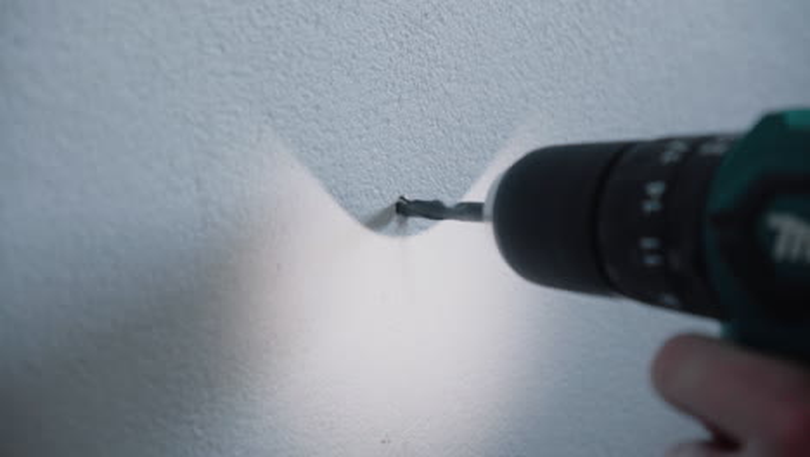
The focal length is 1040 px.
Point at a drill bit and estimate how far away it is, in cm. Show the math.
Pixel: (440, 210)
Opposite edges: (395, 206), (482, 213)
Apparent span = sqrt((482 - 395)^2 + (213 - 206)^2) = 87 px
Real span: about 3.3 cm
Depth = focal length * real span / apparent span = 1040 * 3.3 / 87 = 39.4 cm
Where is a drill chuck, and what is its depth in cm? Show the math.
Pixel: (611, 218)
Opposite edges: (492, 213), (700, 222)
Apparent span = sqrt((700 - 492)^2 + (222 - 213)^2) = 208 px
Real span: about 6.4 cm
Depth = focal length * real span / apparent span = 1040 * 6.4 / 208 = 32.0 cm
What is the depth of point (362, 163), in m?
0.388
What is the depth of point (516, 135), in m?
0.429
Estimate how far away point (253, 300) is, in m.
0.372
